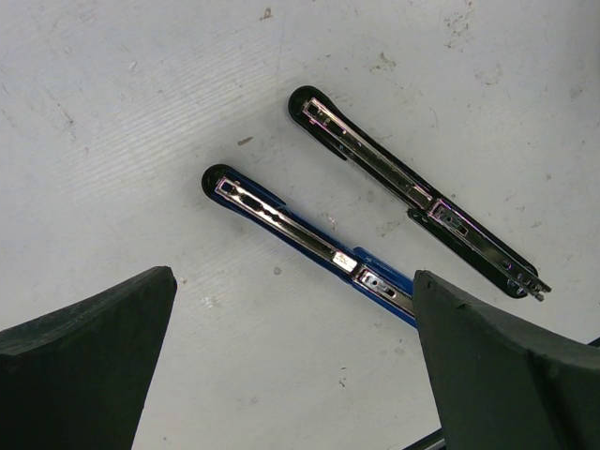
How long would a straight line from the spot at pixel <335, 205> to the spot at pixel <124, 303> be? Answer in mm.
~246 millimeters.

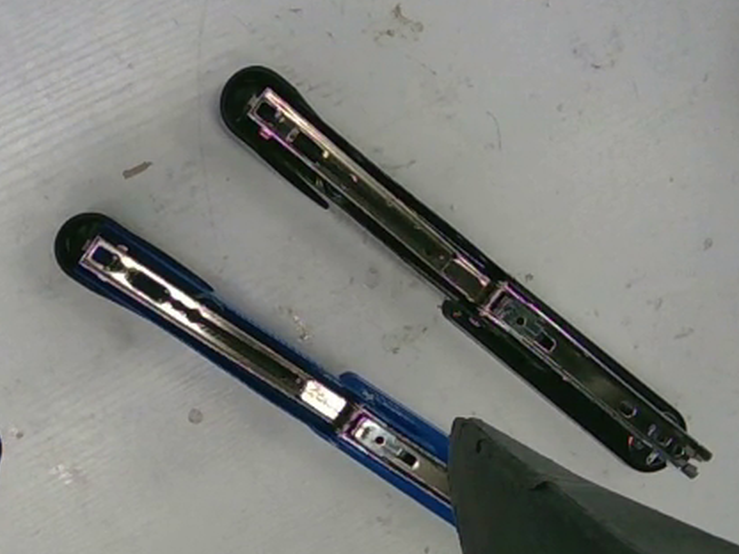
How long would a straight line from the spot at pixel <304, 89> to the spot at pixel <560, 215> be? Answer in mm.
~133 millimeters.

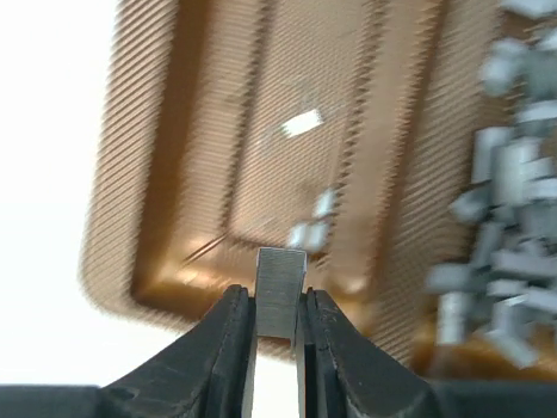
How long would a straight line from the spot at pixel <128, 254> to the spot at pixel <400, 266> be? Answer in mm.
~111 millimeters.

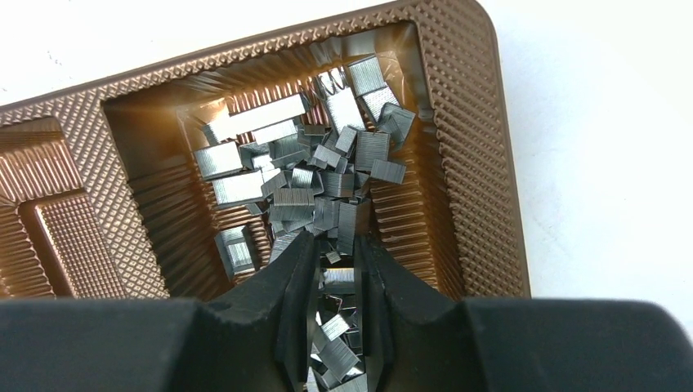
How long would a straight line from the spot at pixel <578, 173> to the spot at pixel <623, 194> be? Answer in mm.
~22 millimeters.

